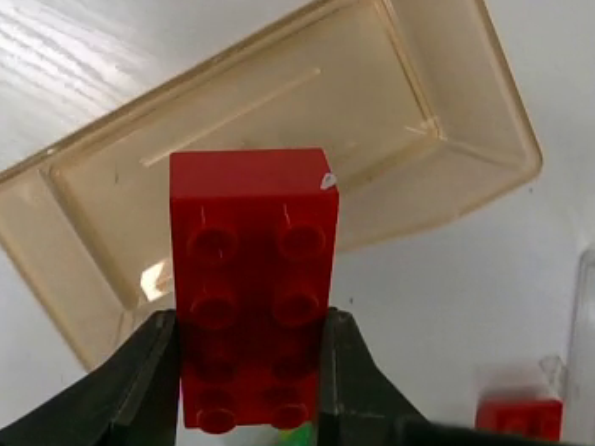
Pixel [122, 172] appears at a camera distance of 26 cm.
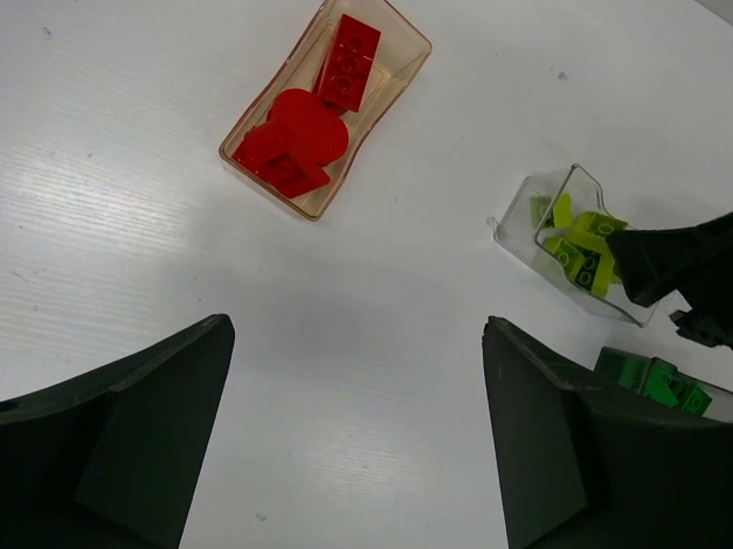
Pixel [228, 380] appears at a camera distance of 37 cm.
